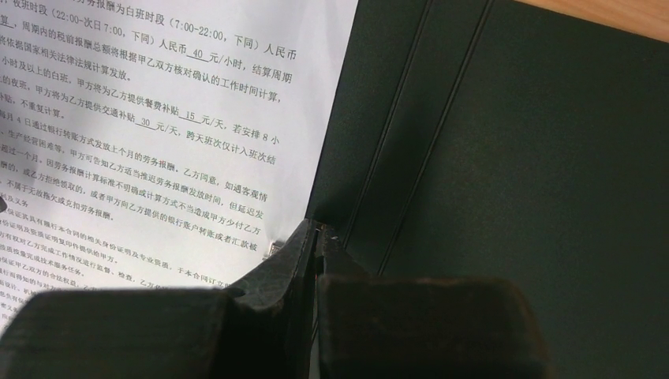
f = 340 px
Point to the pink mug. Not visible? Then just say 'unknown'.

unknown

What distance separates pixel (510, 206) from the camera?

Approximately 13.7 centimetres

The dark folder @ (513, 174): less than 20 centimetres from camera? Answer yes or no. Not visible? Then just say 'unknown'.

Yes

